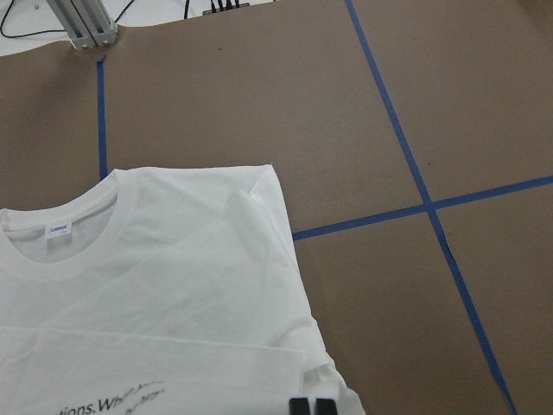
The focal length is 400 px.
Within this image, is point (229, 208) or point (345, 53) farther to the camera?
point (345, 53)

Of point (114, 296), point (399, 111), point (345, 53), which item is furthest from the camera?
point (345, 53)

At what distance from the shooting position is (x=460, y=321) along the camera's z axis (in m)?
0.43

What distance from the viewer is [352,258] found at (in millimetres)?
465

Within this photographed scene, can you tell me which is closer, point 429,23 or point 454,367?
point 454,367

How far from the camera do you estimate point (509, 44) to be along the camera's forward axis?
58.3 centimetres

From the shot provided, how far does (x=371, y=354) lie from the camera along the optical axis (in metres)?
0.42

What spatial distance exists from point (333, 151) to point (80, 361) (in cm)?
38.5

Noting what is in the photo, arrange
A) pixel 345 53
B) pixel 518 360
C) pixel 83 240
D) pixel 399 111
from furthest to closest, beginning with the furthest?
pixel 345 53 → pixel 399 111 → pixel 83 240 → pixel 518 360

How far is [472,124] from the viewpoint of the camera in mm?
530

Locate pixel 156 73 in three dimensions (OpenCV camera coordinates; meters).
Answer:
(-0.181, -0.198, 0.599)

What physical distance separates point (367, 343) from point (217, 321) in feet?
0.54

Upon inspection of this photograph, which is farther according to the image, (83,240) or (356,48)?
(356,48)

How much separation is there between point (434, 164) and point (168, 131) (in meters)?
0.36

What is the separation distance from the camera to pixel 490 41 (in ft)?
1.93

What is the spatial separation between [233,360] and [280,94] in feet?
1.18

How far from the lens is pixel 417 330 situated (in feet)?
1.40

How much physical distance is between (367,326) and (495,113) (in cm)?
33.6

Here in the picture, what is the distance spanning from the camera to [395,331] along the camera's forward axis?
1.404 ft

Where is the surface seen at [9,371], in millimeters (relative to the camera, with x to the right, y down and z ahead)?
(-291, 179, 430)

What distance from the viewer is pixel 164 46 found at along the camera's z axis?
2.040 ft

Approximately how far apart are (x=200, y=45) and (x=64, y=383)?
49.0 centimetres

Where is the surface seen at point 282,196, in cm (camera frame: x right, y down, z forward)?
(0.7, -1.2, 49.4)
